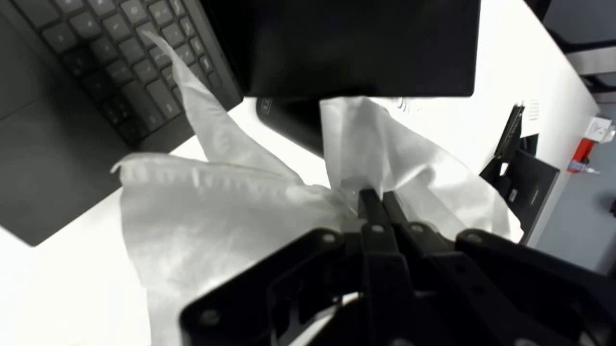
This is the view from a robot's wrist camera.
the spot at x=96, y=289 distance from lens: 36.1 centimeters
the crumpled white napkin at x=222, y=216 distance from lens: 17.0 centimeters
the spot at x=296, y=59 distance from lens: 29.7 centimeters
